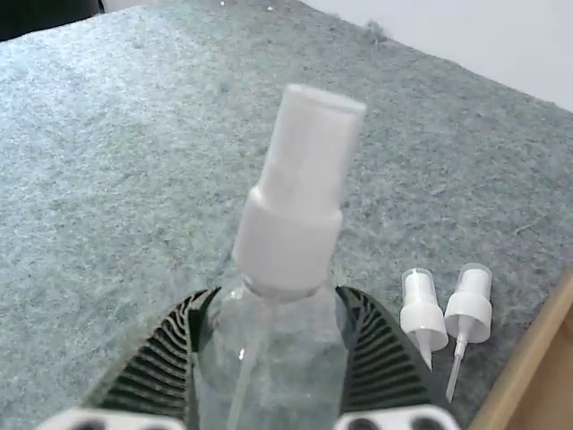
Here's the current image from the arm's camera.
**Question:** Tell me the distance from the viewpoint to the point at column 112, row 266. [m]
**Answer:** 0.245m

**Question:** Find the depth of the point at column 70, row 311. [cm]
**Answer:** 22.5cm

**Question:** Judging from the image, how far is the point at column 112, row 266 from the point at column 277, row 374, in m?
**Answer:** 0.180m

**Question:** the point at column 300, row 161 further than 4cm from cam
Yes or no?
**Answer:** yes

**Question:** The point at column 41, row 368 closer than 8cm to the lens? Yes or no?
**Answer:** no

